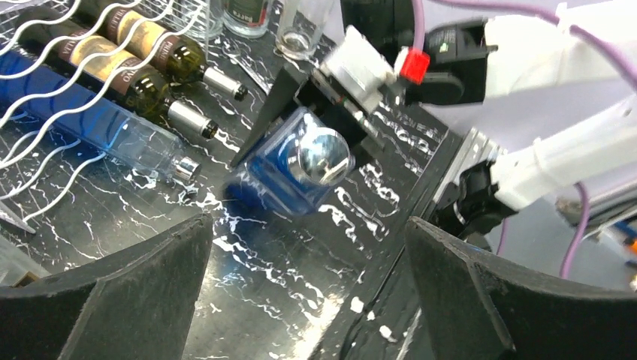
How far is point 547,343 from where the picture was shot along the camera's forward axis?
6.1 centimetres

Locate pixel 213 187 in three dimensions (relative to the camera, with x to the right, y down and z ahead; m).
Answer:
(-0.146, 0.007, 0.480)

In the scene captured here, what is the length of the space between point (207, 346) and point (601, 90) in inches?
29.47

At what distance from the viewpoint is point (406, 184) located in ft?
1.982

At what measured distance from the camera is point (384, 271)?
1.649 feet

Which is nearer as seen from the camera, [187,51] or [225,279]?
[225,279]

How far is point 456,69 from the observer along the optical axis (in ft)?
0.993

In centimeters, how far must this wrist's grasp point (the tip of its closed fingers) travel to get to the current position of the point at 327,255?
34.7

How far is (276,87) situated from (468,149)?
570 mm

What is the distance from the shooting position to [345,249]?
49.8 cm

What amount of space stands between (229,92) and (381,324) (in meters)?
0.423

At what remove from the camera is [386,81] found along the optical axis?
231 mm

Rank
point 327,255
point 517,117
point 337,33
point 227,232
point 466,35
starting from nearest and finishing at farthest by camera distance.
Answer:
1. point 466,35
2. point 227,232
3. point 327,255
4. point 517,117
5. point 337,33

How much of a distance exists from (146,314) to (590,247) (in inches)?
33.98

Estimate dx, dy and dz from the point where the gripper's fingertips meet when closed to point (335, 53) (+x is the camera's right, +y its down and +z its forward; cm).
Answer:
(1.9, -11.3, 9.0)

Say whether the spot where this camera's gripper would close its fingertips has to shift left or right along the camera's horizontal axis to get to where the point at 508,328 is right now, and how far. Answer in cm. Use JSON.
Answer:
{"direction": "right", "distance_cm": 4.6}

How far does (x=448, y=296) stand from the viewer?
0.103 meters

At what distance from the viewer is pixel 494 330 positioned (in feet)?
0.252

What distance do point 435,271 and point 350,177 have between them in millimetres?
459

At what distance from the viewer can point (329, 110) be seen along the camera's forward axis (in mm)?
280

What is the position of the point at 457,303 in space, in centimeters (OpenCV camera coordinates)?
(4.3, 3.6, 9.7)

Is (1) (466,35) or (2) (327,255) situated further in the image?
(2) (327,255)

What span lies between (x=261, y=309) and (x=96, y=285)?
37.4cm

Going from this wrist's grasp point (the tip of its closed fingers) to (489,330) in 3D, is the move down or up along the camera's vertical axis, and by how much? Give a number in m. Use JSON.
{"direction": "down", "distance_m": 0.019}

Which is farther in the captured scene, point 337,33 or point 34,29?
point 337,33

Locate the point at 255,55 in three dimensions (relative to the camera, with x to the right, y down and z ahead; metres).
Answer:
(-0.114, -0.257, 0.650)

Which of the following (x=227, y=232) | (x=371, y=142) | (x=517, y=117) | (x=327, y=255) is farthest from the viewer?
(x=517, y=117)
